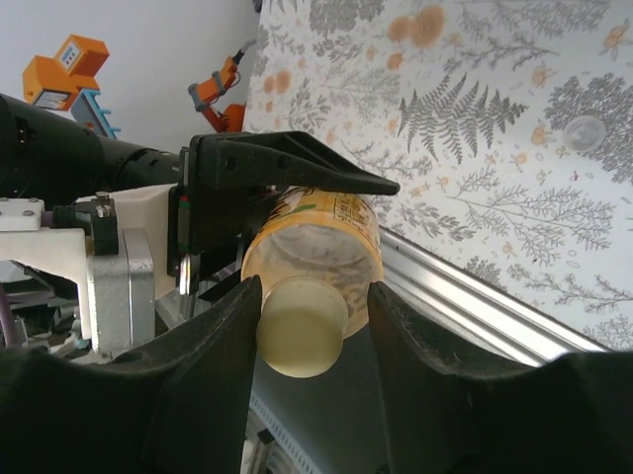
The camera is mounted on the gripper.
Query: how much do we shift the wrist sideways to center the fingers on the pale yellowish cap seen at 300,331
Report lengths in centimetres. Return JSON. Count right as positive.
Result: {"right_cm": -0.4}
Query: Is the loose cap seen at 584,133 at a distance of less than 70 centimetres from the tips of the gripper fingers? Return JSON.
Result: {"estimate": true}
